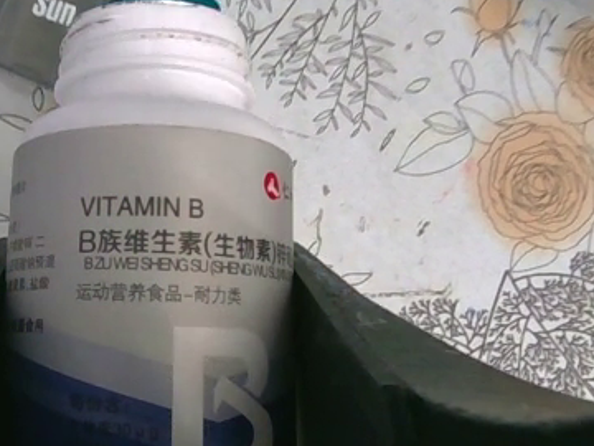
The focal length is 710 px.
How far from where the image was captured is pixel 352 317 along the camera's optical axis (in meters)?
0.105

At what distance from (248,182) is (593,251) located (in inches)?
6.26

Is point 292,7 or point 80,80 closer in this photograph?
point 80,80

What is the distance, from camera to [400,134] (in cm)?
22.1

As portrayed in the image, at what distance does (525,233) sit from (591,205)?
2.3cm

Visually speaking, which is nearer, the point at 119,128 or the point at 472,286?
the point at 119,128

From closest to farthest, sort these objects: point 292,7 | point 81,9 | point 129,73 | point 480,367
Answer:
point 480,367 → point 129,73 → point 81,9 → point 292,7

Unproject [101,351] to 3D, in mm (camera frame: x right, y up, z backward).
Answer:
(-28, -18, -98)

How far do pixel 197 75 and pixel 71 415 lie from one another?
5.6 cm

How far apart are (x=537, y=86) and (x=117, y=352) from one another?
175 millimetres

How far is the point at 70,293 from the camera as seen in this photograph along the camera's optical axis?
10.0cm

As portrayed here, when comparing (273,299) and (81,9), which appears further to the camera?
(81,9)

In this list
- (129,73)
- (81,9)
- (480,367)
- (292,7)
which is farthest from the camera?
(292,7)

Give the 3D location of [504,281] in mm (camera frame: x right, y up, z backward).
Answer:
(60, -17, -231)

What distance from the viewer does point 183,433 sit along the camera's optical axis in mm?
98

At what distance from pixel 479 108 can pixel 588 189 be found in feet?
0.137

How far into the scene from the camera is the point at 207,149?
107mm

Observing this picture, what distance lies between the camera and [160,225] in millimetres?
102

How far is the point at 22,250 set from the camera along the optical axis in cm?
10.7

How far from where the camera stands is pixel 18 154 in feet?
0.367

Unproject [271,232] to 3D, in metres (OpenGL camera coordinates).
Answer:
(-0.004, -0.001, -0.114)

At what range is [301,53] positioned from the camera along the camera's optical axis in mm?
213

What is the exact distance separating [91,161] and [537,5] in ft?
0.569
